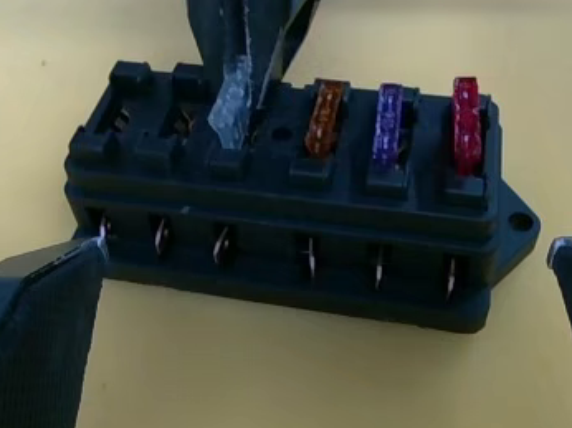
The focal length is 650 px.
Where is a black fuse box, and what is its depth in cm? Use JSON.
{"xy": [407, 243], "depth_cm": 12.7}
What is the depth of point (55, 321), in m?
0.082
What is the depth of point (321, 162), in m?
0.128
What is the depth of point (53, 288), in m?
0.081
